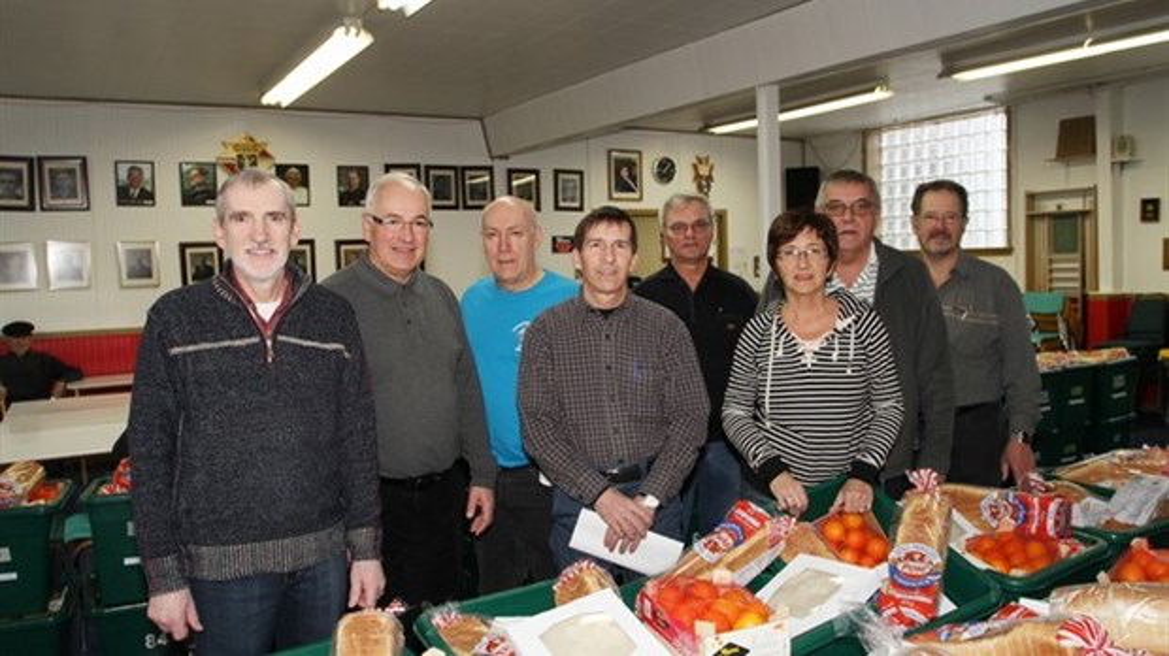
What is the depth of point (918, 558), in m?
1.387
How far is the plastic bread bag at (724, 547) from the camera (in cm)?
152.3
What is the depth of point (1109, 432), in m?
6.223
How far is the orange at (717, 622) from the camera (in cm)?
122.4
